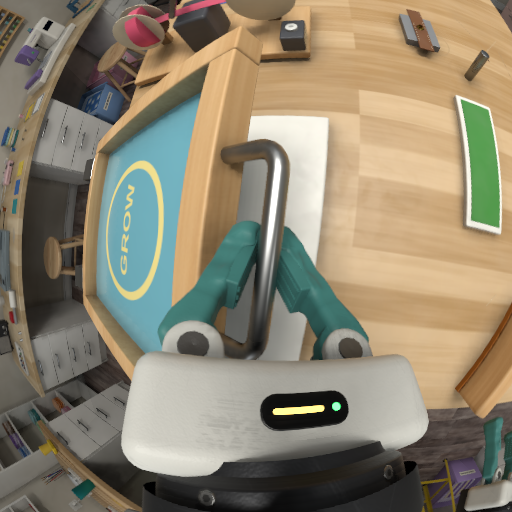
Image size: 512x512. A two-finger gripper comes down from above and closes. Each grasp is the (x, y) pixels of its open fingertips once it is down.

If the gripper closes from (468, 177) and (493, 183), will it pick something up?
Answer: No

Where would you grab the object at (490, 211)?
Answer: [[455, 153], [501, 169]]

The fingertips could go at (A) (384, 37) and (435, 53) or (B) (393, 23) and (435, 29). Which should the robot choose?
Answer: B

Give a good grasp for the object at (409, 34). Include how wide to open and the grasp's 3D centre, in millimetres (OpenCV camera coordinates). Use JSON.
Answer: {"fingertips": [[396, 27], [439, 38]], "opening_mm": 82, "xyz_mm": [275, -378, 201]}

